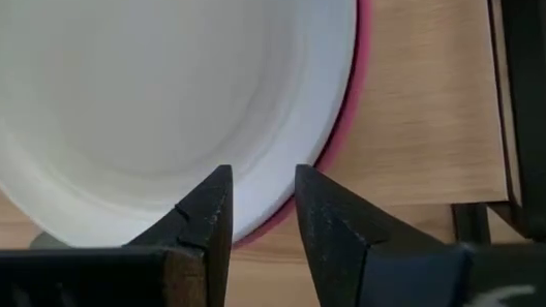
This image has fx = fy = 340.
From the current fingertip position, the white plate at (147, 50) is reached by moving six centimetres to the left, three centimetres up and eight centimetres forward.
